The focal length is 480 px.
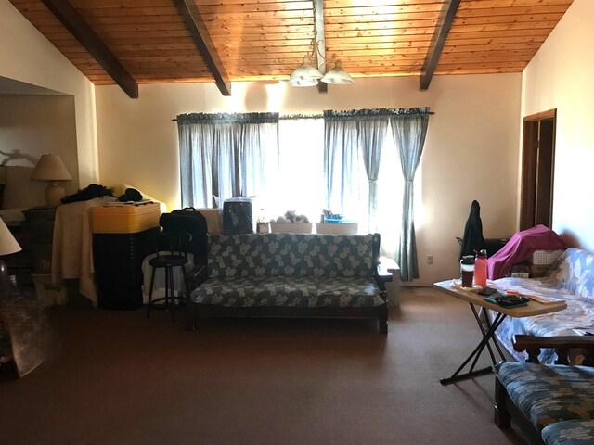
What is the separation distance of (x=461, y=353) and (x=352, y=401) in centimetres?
119

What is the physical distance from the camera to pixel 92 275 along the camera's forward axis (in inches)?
196

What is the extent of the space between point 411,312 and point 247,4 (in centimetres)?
335

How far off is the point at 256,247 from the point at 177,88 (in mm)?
2350

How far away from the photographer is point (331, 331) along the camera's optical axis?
4.20m

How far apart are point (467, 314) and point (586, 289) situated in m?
1.21

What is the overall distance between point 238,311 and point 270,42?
2.77 metres

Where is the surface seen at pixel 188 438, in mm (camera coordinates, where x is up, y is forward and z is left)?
(-1172, 2576, 585)

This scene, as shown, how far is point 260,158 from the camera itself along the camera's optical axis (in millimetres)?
5648

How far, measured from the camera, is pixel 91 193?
5.25 m

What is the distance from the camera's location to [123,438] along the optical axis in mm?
2604

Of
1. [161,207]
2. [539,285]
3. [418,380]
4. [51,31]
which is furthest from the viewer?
[161,207]

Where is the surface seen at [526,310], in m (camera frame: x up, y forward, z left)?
(-0.49, 2.65, -1.28)

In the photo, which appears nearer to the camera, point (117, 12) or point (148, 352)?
point (148, 352)

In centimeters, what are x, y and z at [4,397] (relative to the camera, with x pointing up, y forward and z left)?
(-114, 311, 191)

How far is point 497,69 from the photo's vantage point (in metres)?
5.34

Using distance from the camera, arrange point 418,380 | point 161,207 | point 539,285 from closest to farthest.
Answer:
point 418,380 < point 539,285 < point 161,207

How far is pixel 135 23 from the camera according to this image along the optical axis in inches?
186

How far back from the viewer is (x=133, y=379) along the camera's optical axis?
3316mm

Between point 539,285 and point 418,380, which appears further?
point 539,285

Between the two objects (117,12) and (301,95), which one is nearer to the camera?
(117,12)

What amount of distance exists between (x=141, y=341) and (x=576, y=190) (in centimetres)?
397

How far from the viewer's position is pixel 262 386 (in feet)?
10.5
